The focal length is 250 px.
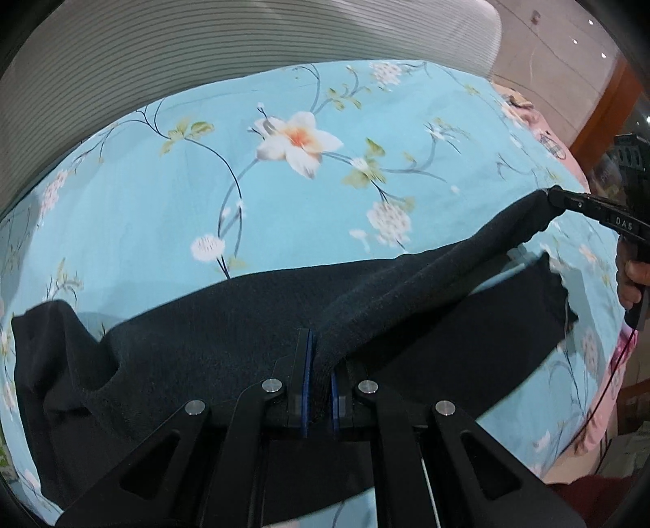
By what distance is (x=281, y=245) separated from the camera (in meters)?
0.22

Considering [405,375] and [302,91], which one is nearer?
[405,375]

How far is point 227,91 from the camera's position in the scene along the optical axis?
0.855 ft

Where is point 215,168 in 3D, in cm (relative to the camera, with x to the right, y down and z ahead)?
(-11.5, -11.5, 24.1)

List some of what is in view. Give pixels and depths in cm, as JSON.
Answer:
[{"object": "bed", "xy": [135, 212], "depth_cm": 20.7}, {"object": "dark pants", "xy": [227, 340], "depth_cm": 15.9}]

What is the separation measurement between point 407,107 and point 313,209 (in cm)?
26.8

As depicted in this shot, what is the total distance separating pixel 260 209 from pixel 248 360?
0.15 meters

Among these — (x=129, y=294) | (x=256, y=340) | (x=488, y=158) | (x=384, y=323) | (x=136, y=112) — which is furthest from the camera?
(x=488, y=158)

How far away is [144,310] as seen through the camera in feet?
0.59

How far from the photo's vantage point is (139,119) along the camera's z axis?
0.721 feet

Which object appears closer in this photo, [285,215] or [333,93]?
[285,215]

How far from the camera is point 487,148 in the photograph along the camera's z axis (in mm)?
311

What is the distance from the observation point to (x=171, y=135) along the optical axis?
0.23m

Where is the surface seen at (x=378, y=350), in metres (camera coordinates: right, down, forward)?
(0.043, 0.057, 0.175)

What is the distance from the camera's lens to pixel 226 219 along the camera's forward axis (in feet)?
0.74

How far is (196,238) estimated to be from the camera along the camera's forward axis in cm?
21.4

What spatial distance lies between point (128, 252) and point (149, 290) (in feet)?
0.17

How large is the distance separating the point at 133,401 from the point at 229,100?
349 millimetres
